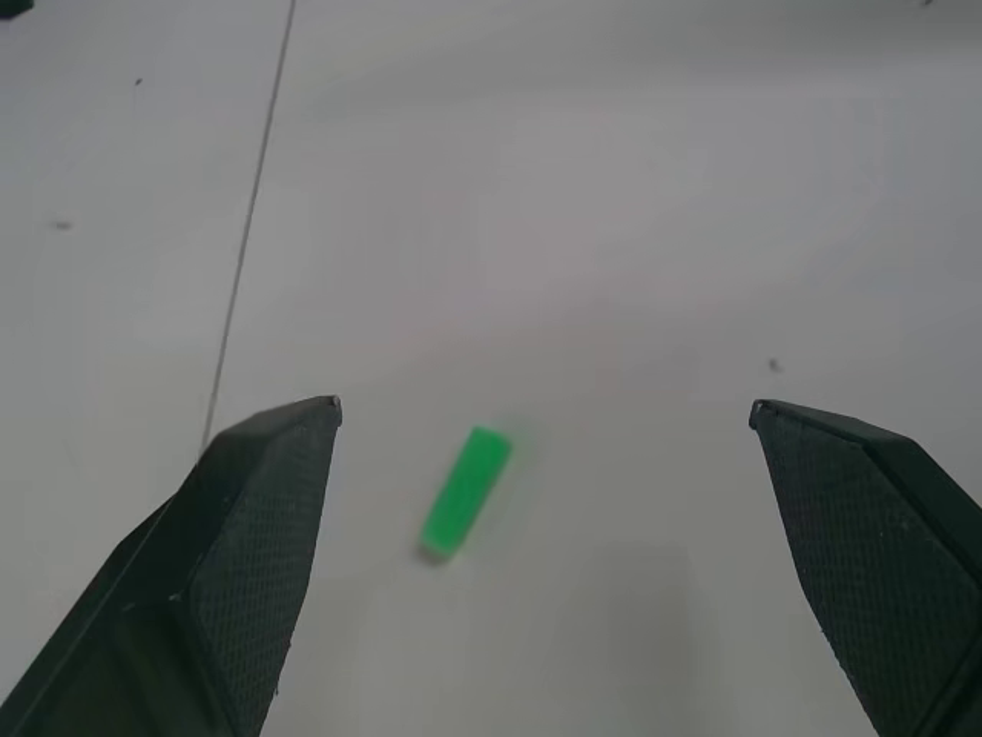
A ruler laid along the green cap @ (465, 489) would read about 34 millimeters.
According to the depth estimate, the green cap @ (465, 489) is 150 millimeters from the camera.
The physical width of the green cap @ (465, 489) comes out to 12 millimeters.
